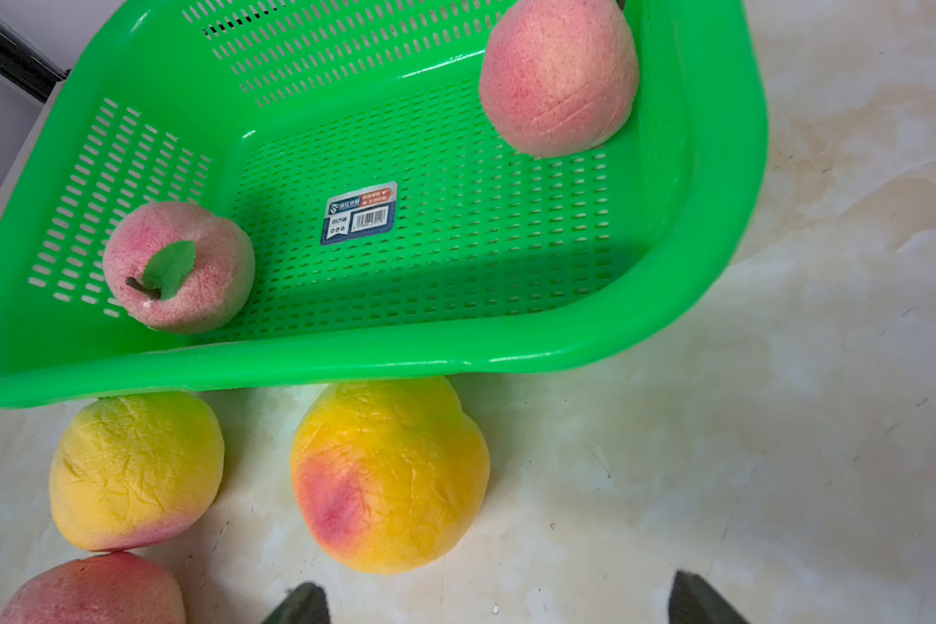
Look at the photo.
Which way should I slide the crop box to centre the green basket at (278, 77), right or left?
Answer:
left
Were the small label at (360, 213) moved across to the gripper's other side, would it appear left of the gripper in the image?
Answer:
no
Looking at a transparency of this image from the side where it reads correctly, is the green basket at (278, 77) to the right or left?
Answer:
left
